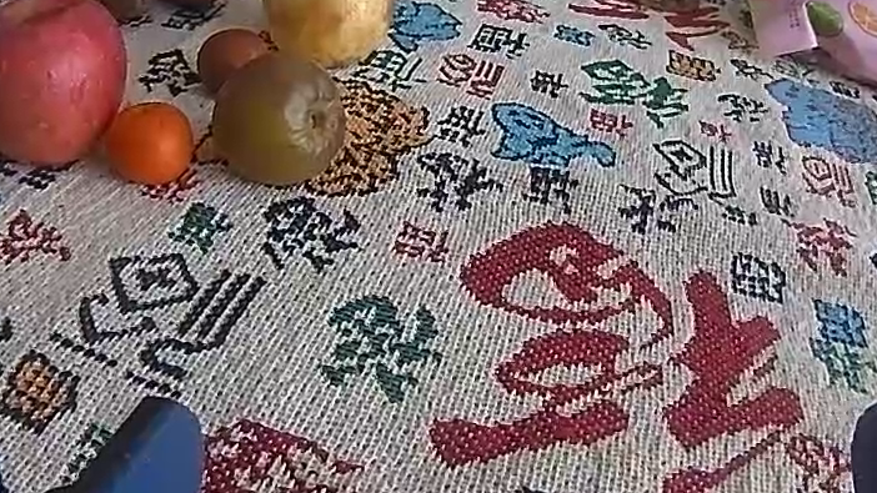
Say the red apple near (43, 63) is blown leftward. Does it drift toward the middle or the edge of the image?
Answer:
the edge
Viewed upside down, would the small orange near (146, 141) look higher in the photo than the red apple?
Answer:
yes
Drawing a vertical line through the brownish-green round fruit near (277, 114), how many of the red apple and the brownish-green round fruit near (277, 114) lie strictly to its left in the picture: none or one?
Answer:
one
